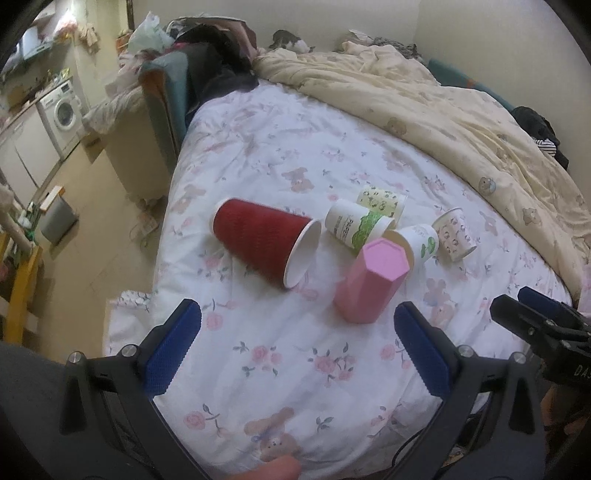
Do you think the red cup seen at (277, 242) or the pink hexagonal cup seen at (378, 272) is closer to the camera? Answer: The pink hexagonal cup is in front.
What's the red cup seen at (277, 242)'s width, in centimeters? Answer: I'd say 7.2 centimeters.
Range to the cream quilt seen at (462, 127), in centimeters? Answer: I'd estimate 54.6 centimeters.
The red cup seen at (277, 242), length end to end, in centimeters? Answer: My estimate is 13.9 centimeters.
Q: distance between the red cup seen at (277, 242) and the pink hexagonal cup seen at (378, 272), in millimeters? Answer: It's about 104 millimeters.
